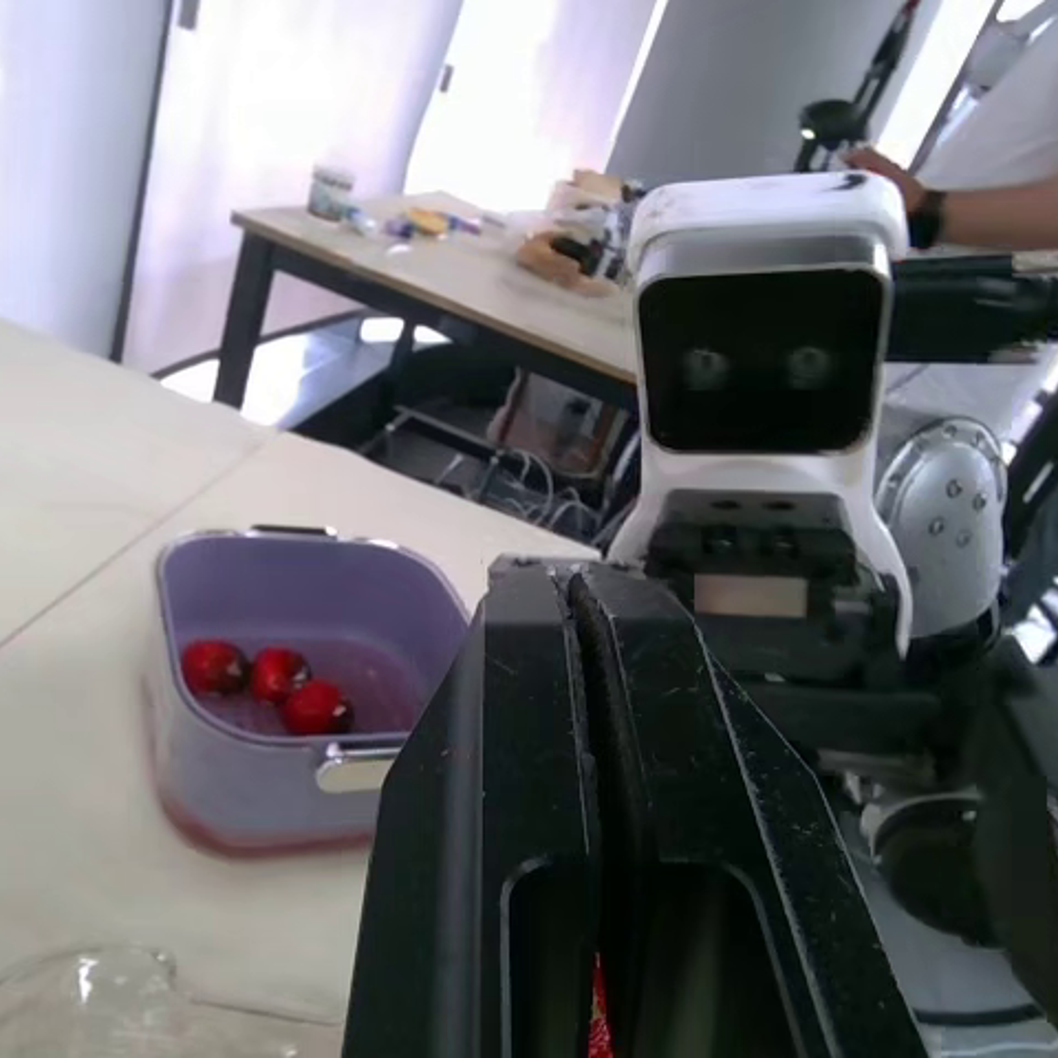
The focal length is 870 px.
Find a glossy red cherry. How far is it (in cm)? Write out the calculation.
Location: (318, 710)
Edge pixels: (283, 707), (351, 707)
Apparent size = 351 − 283 = 68 px
True size ≈ 3.1 cm
Distance = focal length × true size / apparent size = 870 × 3.1 / 68 = 39.7 cm
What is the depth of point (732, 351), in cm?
15.0
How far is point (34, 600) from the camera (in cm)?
44.5
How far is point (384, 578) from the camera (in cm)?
46.3
